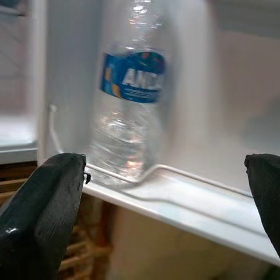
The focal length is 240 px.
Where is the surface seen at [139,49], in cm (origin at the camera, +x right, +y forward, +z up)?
(0.0, 20.3, 7.9)

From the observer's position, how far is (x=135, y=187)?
241 millimetres

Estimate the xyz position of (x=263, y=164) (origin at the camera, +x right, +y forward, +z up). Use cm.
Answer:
(4.5, 8.5, -0.9)

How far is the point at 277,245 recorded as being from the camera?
0.077 meters

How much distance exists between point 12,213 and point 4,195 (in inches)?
12.81

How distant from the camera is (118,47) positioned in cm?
21.7

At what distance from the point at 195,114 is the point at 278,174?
0.183 metres

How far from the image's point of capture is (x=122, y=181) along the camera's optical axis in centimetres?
24.7

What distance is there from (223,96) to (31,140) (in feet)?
0.979

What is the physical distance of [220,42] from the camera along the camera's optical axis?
0.220 meters

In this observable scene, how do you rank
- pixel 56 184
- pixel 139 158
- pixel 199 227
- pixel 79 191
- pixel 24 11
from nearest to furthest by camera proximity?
pixel 56 184 < pixel 79 191 < pixel 199 227 < pixel 139 158 < pixel 24 11

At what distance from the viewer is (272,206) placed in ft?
0.259

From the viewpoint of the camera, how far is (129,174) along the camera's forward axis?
0.248 meters

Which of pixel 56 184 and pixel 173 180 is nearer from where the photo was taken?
pixel 56 184

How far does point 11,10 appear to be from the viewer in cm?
43.7

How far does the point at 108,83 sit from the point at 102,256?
0.421 metres

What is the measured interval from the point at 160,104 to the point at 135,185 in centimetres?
8.7

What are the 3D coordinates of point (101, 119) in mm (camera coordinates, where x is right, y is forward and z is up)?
(-41, 256, 22)

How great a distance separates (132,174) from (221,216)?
0.096m

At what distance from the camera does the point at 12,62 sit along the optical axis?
1.545 ft

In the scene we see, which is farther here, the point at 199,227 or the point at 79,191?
the point at 199,227

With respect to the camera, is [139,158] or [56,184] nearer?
[56,184]

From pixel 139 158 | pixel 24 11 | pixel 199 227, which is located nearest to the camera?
pixel 199 227
